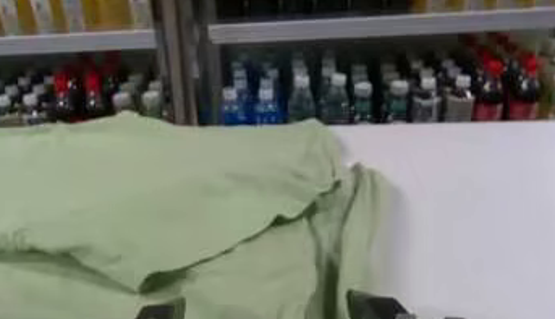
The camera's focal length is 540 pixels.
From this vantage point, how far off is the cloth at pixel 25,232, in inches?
13.7 inches from the camera.

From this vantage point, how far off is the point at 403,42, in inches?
54.9 inches from the camera.

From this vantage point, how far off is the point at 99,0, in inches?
45.4 inches from the camera.

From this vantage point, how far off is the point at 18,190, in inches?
16.0 inches from the camera.

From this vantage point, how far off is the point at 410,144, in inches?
18.0 inches from the camera.

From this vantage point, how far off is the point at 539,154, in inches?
17.1 inches from the camera.

